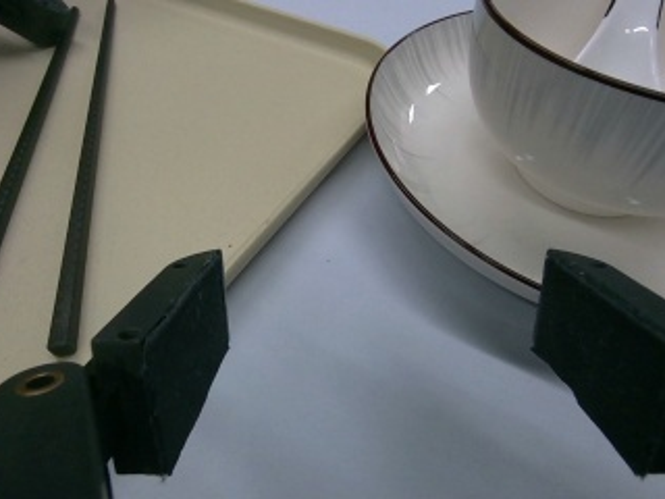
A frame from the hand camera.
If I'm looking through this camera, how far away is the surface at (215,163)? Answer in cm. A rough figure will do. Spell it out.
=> Nineteen centimetres.
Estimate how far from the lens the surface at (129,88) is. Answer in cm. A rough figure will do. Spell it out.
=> Twenty-two centimetres.
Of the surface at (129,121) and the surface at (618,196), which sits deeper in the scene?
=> The surface at (129,121).
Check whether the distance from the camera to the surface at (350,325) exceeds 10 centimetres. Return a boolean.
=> True
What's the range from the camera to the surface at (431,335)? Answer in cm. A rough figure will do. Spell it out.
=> Fourteen centimetres.
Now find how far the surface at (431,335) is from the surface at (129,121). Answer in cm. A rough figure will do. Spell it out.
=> Sixteen centimetres.
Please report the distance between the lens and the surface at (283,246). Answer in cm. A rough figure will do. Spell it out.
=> Sixteen centimetres.
